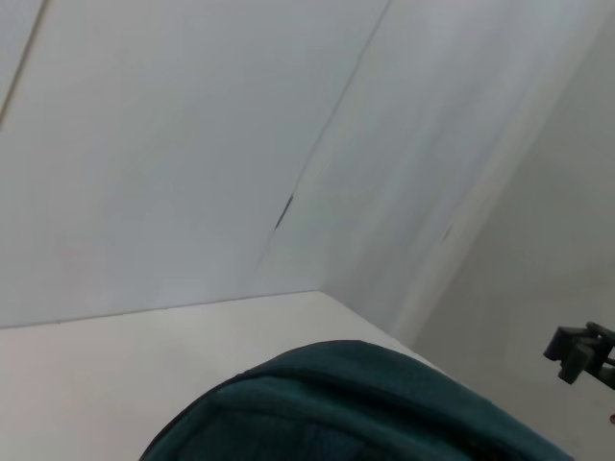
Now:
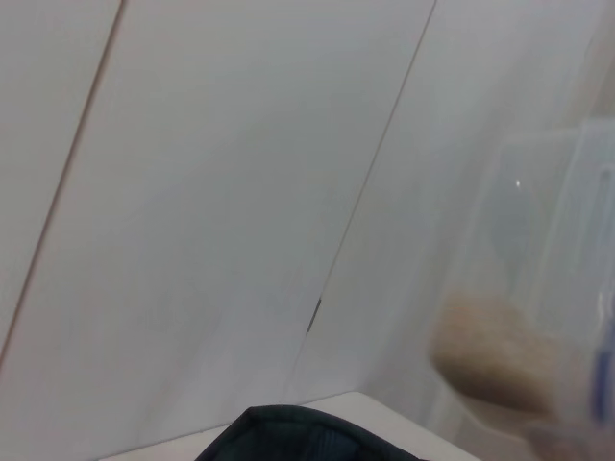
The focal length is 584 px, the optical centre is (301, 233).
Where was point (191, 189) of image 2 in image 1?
[163, 66]
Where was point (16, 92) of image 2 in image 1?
out of view
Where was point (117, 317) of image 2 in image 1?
[83, 188]
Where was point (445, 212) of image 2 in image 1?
[426, 125]
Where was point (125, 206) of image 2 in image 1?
[93, 75]
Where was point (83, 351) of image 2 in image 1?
[48, 217]
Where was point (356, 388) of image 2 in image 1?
[320, 288]
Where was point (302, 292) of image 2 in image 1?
[273, 188]
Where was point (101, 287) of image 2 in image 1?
[67, 155]
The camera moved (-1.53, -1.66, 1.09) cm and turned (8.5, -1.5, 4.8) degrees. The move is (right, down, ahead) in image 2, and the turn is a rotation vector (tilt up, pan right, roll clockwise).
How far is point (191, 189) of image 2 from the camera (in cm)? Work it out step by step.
Same point in image 1: (163, 66)
Lens distortion: small
Corrected for the turn = (163, 66) rotated by (-8.5, 1.5, -4.8) degrees = (173, 168)
Shift in y = 168 - 189 = -21 px
Pixels from centre = 168 - 233 = -65 px
Depth = (focal length × move down - pixels from centre × move ahead) / shift = (584 × (-1.66) - (-65) × 1.09) / (-21) = (-969.44 - (-70.85)) / (-21) = -898.59 / (-21) = 42.8 cm
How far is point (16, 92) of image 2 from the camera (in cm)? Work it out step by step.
Same point in image 1: out of view, so can't triangulate
Estimated depth ≈ 30.0 cm
